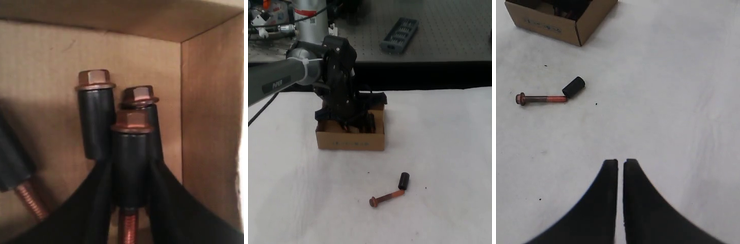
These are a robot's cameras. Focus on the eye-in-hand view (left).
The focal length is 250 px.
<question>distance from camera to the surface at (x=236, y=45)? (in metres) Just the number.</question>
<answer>0.122</answer>
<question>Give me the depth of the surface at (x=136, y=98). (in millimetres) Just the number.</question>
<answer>128</answer>
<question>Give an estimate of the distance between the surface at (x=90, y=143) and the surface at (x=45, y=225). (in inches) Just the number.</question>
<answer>2.2</answer>
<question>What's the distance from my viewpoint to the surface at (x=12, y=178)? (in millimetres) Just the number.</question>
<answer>108</answer>
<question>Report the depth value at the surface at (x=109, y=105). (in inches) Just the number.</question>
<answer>4.8</answer>
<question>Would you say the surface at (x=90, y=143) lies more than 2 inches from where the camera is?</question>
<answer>yes</answer>
